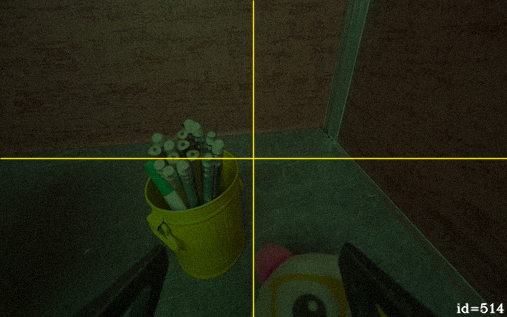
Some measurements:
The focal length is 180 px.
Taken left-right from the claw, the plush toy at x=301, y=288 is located 3.9 cm right.
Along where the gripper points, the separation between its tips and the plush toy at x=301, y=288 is 1.3 cm.
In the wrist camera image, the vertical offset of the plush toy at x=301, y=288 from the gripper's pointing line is 5.4 cm down.
